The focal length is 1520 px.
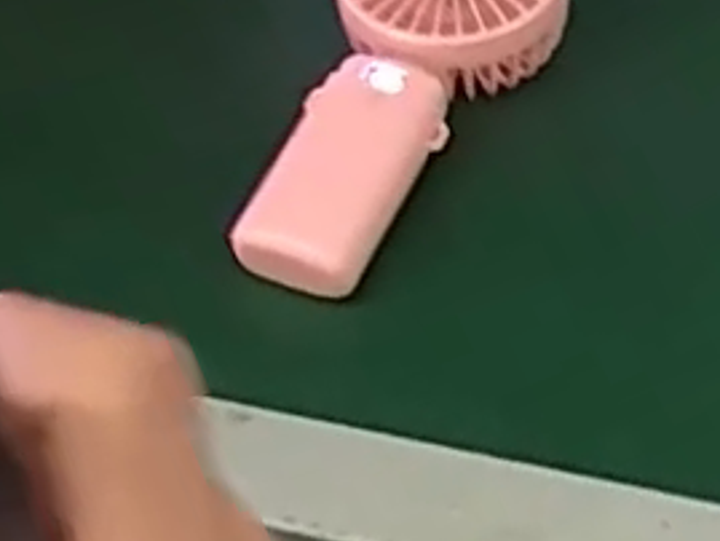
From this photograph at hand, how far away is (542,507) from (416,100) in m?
0.164

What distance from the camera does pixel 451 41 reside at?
556 mm

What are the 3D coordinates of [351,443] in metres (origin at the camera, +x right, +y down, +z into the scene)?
(-0.002, 0.054, 0.477)

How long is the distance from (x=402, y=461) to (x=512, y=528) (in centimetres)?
4.0

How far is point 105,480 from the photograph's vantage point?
17.4cm

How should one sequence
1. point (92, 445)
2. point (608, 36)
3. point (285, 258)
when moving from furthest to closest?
1. point (608, 36)
2. point (285, 258)
3. point (92, 445)

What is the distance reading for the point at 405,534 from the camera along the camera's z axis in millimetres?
459

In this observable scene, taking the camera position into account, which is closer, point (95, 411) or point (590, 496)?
point (95, 411)

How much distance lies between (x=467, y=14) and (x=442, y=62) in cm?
2.5

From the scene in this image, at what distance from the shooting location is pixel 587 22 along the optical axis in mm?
572

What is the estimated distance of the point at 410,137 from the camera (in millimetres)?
534

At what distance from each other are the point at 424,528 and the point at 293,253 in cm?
10.9

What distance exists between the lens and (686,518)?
17.80 inches

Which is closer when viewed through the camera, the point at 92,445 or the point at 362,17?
the point at 92,445

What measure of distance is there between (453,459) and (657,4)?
8.00 inches

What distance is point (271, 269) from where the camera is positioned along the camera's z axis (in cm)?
52.6

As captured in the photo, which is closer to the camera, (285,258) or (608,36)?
(285,258)

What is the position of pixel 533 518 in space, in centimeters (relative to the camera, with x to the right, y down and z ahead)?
(5.2, 7.5, 45.6)

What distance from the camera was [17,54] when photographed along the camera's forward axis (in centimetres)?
97.1

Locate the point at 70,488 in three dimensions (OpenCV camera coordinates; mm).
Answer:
(-32, 24, 174)

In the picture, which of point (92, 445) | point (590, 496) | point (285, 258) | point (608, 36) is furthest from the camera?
point (608, 36)

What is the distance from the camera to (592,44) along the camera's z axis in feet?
1.894

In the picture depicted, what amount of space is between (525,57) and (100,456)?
42.4 centimetres
